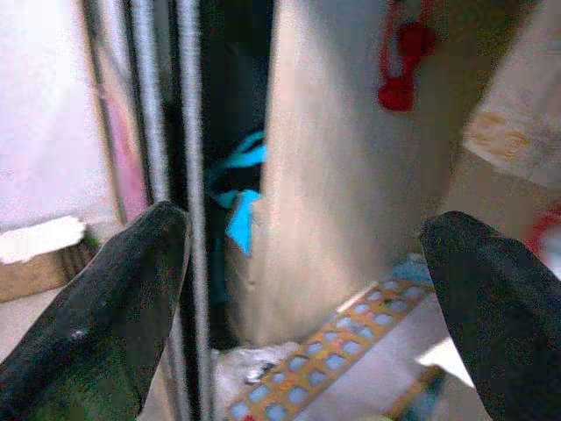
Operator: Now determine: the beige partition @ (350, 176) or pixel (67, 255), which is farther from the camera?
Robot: pixel (67, 255)
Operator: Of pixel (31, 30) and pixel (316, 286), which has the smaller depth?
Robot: pixel (316, 286)
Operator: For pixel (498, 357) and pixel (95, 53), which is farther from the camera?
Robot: pixel (95, 53)
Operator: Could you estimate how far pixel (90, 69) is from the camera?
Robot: 97.4 centimetres
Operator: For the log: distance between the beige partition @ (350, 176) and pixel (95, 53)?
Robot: 80.4 centimetres
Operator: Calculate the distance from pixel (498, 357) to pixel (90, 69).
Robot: 113.9 centimetres
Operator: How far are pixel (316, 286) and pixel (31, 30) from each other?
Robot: 95.2 centimetres
